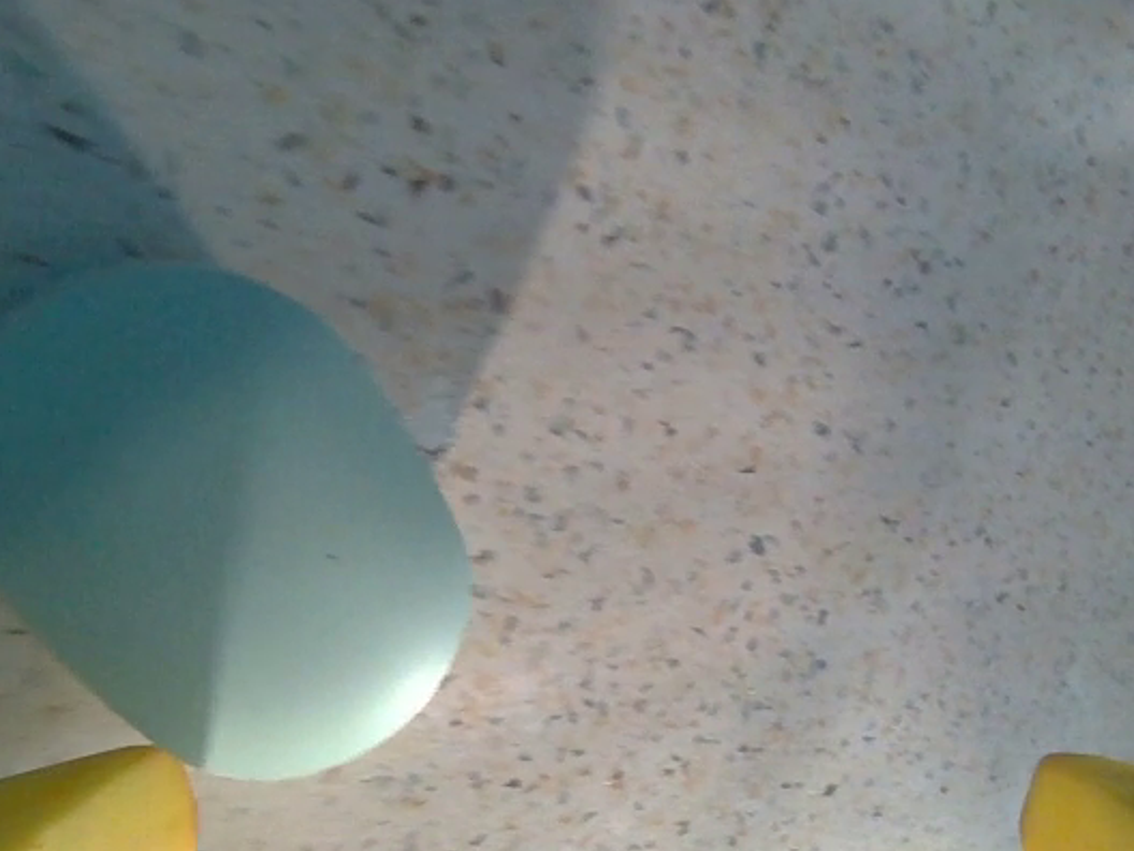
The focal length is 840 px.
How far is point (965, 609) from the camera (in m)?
0.212
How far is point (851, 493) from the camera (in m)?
0.175
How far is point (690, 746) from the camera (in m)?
0.167
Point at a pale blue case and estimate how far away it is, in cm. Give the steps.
Location: (207, 523)
Endpoints: (29, 304), (401, 725)
Size in pixels = sqrt((401 - 29)^2 + (725 - 304)^2) = 562 px
Actual size: about 5.5 cm
Distance = focal length * actual size / size in pixels = 840 * 5.5 / 562 = 8.2 cm
